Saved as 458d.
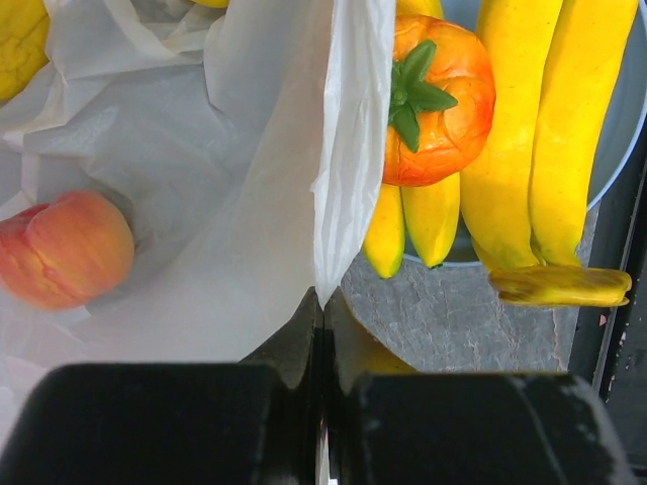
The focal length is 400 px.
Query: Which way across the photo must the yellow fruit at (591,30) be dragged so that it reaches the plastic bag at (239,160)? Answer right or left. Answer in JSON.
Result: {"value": "left"}
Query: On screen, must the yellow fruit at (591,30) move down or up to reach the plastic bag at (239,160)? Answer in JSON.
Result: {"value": "down"}
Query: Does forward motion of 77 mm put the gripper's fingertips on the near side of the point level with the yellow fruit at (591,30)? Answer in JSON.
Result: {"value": true}
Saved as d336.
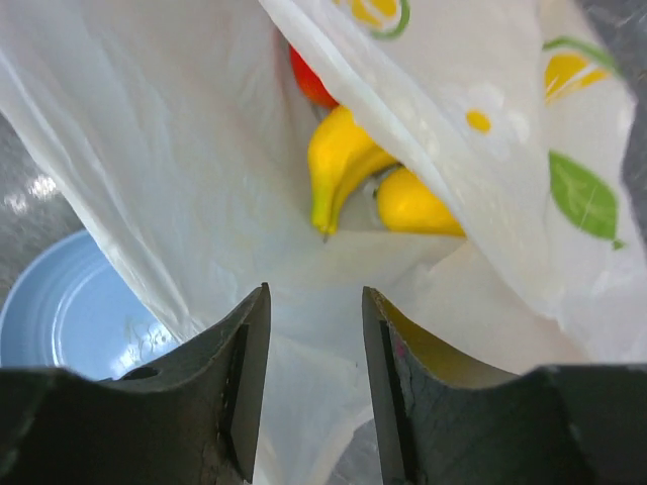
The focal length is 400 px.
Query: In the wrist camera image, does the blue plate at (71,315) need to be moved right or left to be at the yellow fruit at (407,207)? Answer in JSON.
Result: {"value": "right"}
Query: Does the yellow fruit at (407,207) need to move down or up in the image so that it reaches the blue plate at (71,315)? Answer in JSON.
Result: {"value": "down"}
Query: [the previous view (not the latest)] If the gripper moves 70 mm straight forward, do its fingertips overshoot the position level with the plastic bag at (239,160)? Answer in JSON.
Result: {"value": false}
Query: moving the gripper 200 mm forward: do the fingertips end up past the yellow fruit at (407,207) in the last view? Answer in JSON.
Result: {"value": true}
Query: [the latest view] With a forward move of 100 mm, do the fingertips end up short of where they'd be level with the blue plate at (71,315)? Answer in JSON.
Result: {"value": false}
